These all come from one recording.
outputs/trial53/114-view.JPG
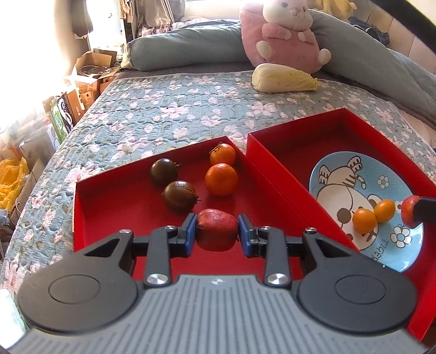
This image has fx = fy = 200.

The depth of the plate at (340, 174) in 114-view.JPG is 0.274 meters.
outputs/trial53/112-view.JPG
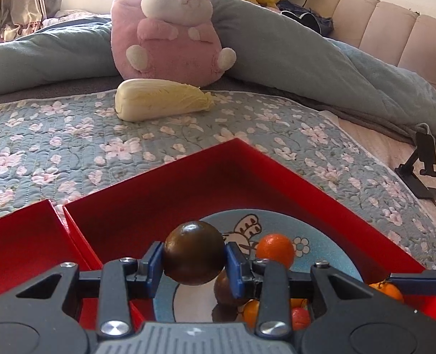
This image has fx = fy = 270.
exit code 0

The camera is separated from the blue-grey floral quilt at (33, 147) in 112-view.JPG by 0.369 meters.
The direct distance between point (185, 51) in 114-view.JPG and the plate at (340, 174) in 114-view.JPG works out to 0.656 meters.
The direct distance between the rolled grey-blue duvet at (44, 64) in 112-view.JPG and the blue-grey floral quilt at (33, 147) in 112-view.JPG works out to 0.340 meters.
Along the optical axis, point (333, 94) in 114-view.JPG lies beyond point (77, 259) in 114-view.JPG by 0.462 meters.
